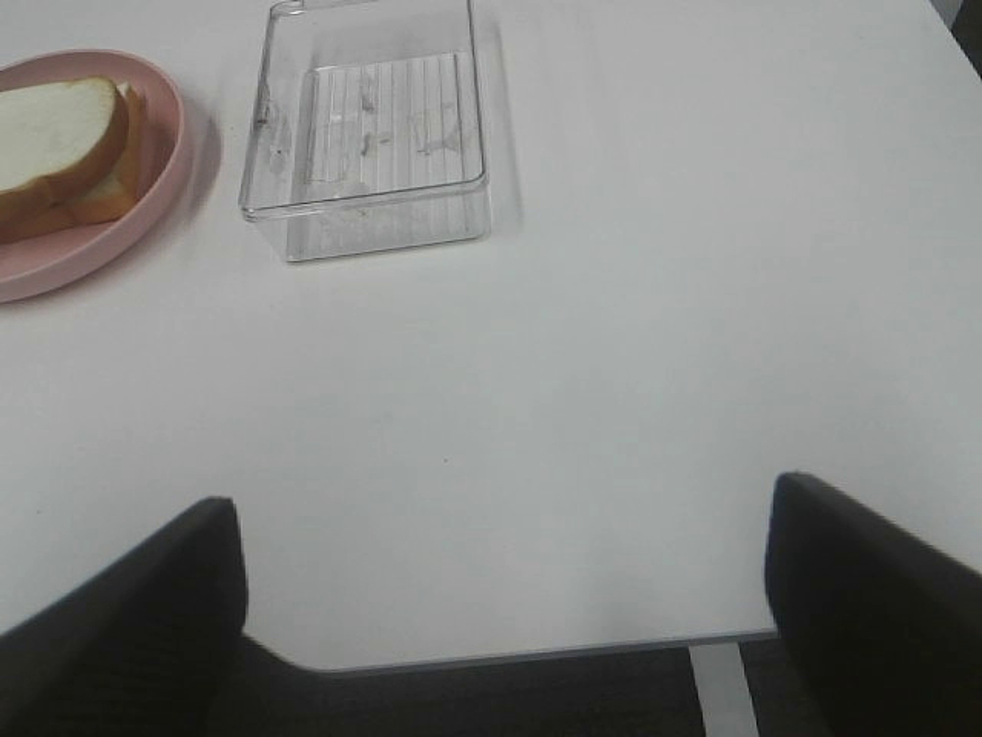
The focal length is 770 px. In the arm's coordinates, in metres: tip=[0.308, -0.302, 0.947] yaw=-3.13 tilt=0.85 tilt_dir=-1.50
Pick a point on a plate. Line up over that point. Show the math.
Plate: pixel (39, 264)
Spot straight below the gripper: (512, 666)
Error right in the picture ≈ -0.278 m
Error up in the picture ≈ 0.225 m
Picture right, in the arm's axes = (cos(yaw), sin(yaw)) = (cos(-3.13), sin(-3.13)) = (-1.000, -0.012)
Picture up, in the arm's axes = (-sin(yaw), cos(yaw)) = (0.012, -1.000)
Move = error right × picture right + error up × picture up = -0.278 × (-1.000, -0.012) + 0.225 × (0.012, -1.000) = (0.281, -0.222) m
Target = tip + move = (0.308, -0.302) + (0.281, -0.222) = (0.589, -0.524) m
Distance to move = √(0.281² + (-0.222)²) = 0.358 m
Already lined up (within 0.02 m)? 0.358 ≥ 0.02, so no
